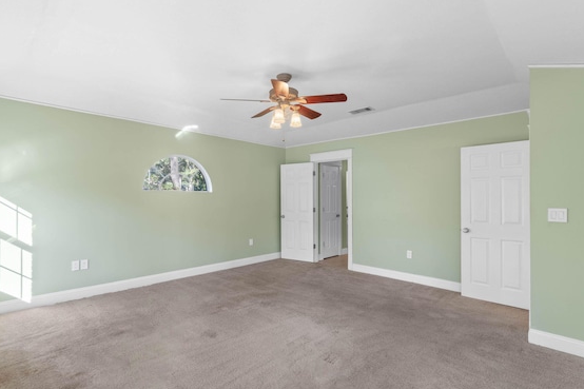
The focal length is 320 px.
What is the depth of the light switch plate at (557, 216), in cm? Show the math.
Opposite edges: (547, 215), (567, 215)
Physical size ~ 17.2 cm
Size in the image = 567 - 547 = 20 px
Depth = focal length * physical size / size in the image = 320 * 17.2 / 20 = 275.2 cm
